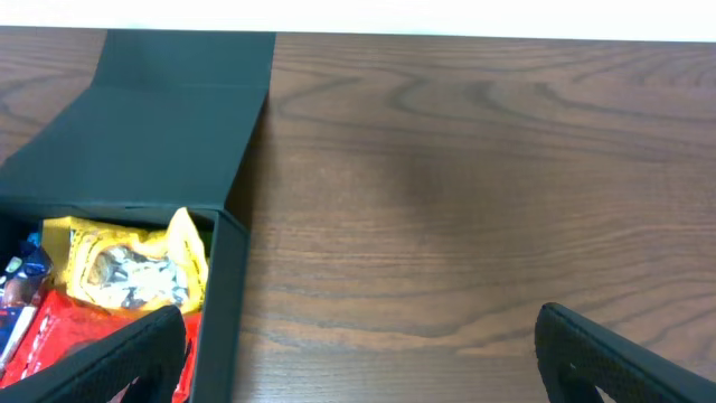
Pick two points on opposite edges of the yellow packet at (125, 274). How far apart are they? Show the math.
Physical size ≈ 7.0 cm
Edge pixels: (122, 226), (129, 313)
Size in the image = sqrt((129 - 122)^2 + (313 - 226)^2) = 87 px
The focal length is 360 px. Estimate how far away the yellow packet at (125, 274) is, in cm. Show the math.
Depth = focal length * physical size / size in the image = 360 * 7.0 / 87 = 29.0 cm
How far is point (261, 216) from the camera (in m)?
0.360
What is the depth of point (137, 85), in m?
0.398
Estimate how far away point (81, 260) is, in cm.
27.9
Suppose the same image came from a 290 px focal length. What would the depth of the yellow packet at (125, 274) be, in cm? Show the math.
Depth = focal length * physical size / size in the image = 290 * 7.0 / 87 = 23.3 cm
